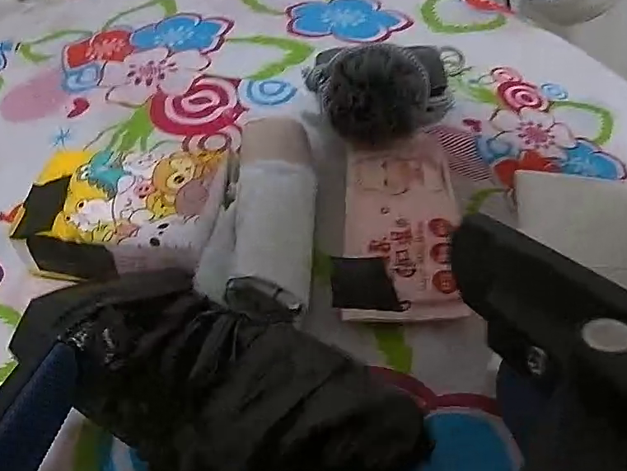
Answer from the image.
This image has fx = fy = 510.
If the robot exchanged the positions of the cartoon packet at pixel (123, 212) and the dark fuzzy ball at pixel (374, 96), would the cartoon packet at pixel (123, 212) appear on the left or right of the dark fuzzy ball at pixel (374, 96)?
right

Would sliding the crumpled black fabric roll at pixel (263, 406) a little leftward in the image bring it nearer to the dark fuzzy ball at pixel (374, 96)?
no

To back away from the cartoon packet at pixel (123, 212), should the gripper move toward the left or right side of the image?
right

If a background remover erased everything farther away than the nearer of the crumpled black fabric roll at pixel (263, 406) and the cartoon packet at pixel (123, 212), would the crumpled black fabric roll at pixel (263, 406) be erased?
no

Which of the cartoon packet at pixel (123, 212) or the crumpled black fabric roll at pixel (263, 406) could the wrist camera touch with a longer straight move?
the cartoon packet

